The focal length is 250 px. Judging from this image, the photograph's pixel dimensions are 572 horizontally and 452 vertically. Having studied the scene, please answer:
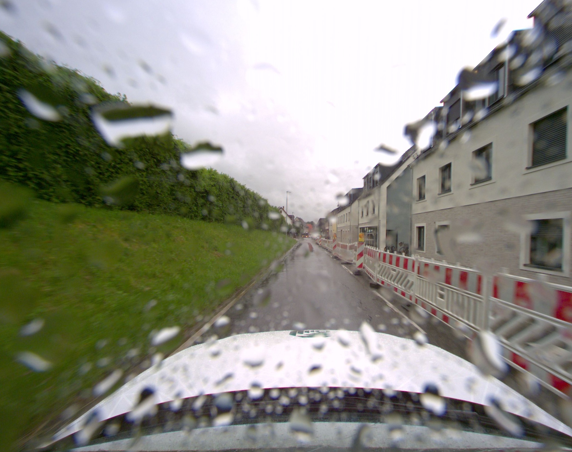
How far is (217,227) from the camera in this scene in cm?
1395

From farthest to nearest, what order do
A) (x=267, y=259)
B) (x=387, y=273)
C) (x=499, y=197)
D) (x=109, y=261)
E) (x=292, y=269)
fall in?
(x=267, y=259)
(x=292, y=269)
(x=499, y=197)
(x=387, y=273)
(x=109, y=261)

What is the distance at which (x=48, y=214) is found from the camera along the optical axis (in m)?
4.90

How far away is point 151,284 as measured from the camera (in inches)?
193

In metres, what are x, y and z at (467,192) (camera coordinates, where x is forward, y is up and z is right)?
(9.67, 1.38, 7.50)

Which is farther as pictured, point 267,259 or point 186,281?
point 267,259

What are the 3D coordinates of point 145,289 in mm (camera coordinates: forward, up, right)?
(4608, -1130, -2478)

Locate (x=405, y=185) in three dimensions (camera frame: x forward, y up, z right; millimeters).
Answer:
(22013, 3673, 10960)

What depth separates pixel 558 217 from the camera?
5.93 m

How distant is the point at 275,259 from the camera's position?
50.7ft

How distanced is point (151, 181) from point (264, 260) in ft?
18.7

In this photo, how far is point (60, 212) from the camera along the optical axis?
532cm

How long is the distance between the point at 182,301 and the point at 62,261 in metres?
1.86

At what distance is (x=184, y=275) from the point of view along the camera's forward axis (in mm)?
6034

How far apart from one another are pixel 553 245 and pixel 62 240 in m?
11.2

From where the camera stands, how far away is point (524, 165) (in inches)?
277

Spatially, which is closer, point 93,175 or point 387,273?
point 387,273

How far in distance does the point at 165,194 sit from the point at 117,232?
5.39 meters

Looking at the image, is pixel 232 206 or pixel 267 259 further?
pixel 232 206

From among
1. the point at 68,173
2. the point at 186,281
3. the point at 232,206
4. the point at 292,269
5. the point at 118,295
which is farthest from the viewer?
the point at 232,206

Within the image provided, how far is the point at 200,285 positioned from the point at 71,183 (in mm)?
4559

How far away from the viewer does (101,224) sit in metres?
5.96

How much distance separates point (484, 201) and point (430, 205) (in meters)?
4.16
